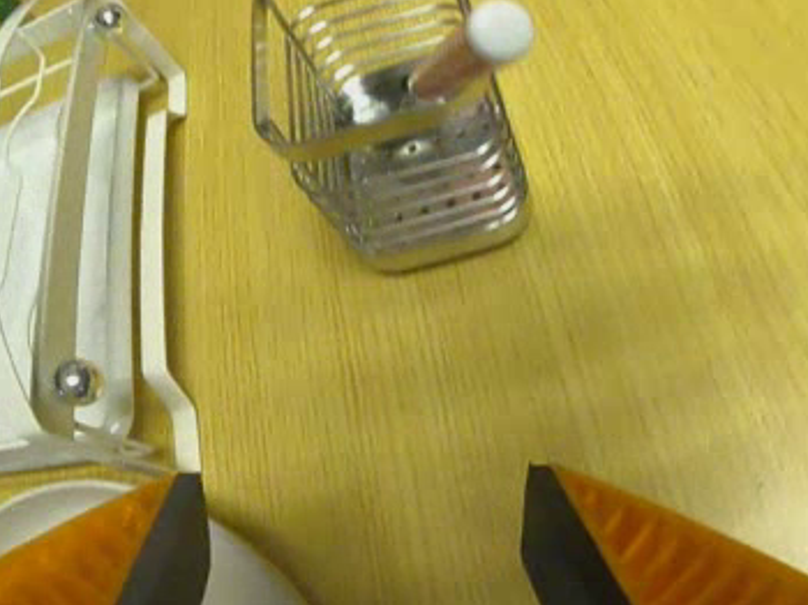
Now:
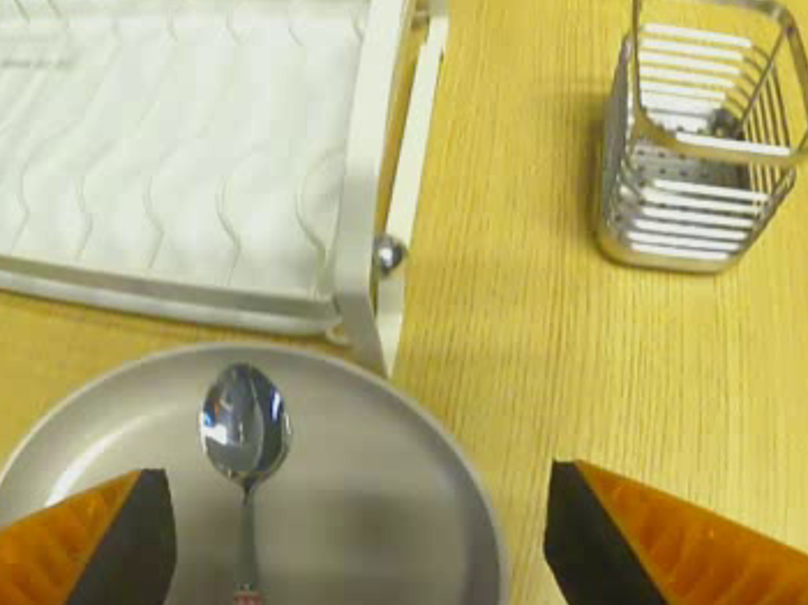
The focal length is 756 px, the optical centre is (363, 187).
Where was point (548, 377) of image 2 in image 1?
[351, 423]
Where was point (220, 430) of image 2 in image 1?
hidden
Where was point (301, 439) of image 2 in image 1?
hidden
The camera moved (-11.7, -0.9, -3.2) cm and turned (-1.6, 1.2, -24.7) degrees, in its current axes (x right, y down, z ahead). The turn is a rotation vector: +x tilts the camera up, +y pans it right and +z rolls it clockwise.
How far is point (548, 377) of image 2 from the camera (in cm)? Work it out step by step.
Same point in image 1: (351, 423)
Lens distortion: too large to triangulate
Depth by eye ≈ 28.1 cm
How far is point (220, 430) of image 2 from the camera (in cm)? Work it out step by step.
Same point in image 1: hidden, so can't triangulate
Depth by eye ≈ 26.0 cm
